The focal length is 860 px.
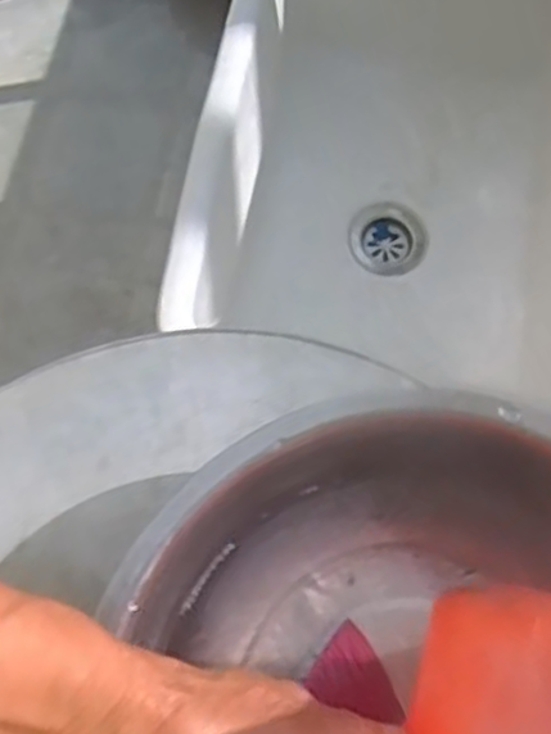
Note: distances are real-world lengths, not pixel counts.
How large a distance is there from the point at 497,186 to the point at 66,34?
79.4 cm

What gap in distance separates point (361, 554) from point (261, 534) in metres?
0.066

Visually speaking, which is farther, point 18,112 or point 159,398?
point 18,112

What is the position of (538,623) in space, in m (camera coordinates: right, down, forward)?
(0.096, 0.093, 0.318)

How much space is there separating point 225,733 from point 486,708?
94 mm

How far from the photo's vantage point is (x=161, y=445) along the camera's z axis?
56.8 cm

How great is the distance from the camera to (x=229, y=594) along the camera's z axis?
51.6 cm

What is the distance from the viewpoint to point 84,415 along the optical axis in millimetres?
573

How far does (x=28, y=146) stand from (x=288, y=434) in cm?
96.5

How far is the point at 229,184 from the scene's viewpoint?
776 millimetres

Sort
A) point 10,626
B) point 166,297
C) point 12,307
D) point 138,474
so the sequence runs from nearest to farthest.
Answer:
point 10,626
point 138,474
point 166,297
point 12,307

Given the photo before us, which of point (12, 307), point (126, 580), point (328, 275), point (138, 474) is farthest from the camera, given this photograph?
point (12, 307)

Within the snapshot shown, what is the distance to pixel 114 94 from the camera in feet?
4.495

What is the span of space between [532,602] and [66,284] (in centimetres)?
100.2

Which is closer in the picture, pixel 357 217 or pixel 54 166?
pixel 357 217

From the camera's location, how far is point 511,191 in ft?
3.256

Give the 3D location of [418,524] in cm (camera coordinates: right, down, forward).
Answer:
(8.6, 9.4, 52.3)

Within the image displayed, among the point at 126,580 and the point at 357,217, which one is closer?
the point at 126,580

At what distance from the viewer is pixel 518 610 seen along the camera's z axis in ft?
1.072

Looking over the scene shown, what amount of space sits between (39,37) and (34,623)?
1.257 meters

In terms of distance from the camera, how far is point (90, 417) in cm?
57.3

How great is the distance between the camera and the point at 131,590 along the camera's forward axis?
443mm

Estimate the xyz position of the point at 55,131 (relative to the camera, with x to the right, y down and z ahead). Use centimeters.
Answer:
(-33.6, -36.1, 129.8)
